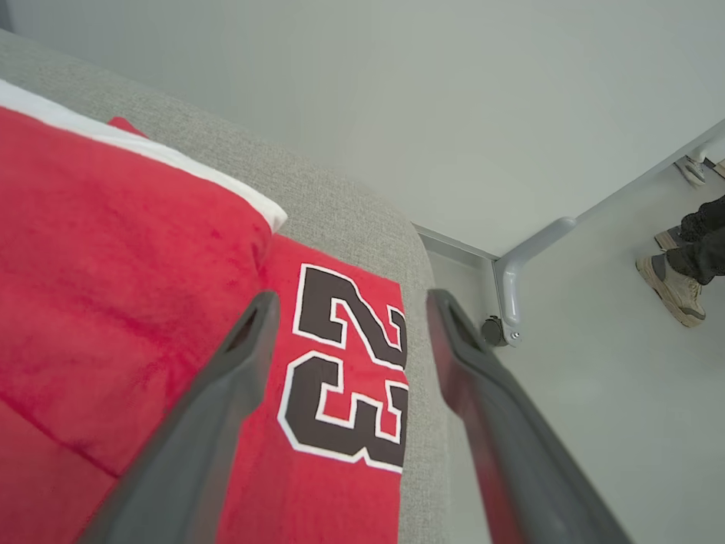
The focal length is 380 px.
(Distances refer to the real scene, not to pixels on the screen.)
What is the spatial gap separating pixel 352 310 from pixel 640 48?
21.40 inches

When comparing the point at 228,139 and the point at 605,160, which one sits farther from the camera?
the point at 605,160

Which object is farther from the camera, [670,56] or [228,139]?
[670,56]

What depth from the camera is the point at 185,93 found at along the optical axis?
1.746 feet

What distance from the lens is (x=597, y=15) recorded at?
18.07 inches

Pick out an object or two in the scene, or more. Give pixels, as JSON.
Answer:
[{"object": "garment", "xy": [38, 265]}, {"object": "metal frame leg", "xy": [508, 295]}]

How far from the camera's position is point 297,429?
16.6 cm

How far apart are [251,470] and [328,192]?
20.5 centimetres

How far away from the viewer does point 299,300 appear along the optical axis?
7.97 inches

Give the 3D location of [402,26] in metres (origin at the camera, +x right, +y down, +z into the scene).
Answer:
(0.050, -0.304, 0.467)

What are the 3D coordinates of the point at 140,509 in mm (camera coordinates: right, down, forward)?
(-33, 36, 53)

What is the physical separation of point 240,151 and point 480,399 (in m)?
0.250

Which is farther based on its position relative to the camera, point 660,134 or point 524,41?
point 660,134

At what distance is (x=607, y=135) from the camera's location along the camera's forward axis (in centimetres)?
58.6

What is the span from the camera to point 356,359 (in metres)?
0.203

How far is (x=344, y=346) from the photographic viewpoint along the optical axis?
0.666ft

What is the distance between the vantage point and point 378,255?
0.287 m

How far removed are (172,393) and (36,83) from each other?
0.215 m
